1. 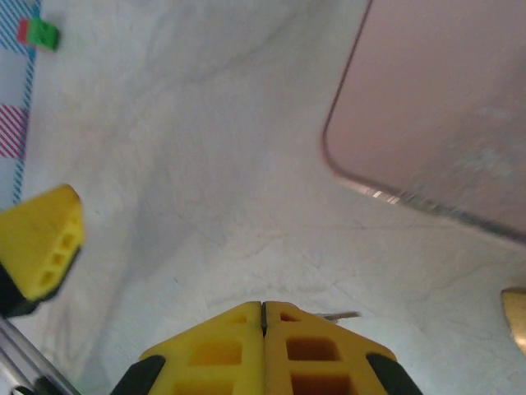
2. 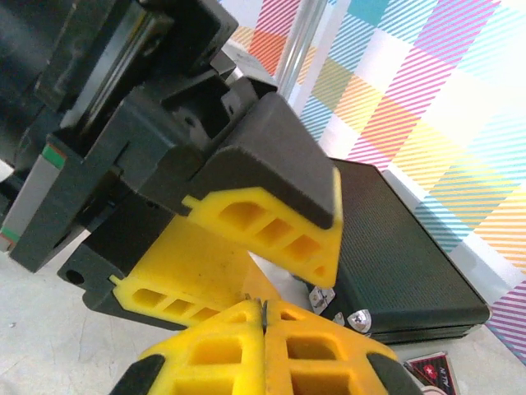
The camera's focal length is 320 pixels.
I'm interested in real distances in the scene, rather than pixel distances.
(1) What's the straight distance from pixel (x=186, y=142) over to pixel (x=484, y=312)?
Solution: roughly 43.1 centimetres
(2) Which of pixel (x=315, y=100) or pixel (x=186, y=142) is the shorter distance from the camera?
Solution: pixel (x=186, y=142)
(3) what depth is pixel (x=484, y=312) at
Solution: roughly 36.7 centimetres
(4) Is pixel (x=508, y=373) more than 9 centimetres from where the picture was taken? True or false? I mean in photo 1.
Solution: true
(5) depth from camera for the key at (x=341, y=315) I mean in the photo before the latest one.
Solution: roughly 19.7 centimetres
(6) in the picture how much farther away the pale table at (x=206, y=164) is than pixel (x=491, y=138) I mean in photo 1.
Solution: roughly 18.3 centimetres
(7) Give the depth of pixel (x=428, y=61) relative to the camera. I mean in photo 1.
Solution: roughly 9.7 centimetres
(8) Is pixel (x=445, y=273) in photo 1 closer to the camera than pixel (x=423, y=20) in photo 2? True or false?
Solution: true
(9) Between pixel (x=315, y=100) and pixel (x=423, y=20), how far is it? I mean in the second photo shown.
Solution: roughly 26.2 centimetres
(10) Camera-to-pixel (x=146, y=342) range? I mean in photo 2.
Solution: roughly 28.8 centimetres
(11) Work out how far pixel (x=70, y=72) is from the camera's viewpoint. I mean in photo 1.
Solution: roughly 42.2 centimetres
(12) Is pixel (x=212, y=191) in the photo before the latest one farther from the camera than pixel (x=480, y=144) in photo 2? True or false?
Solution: false
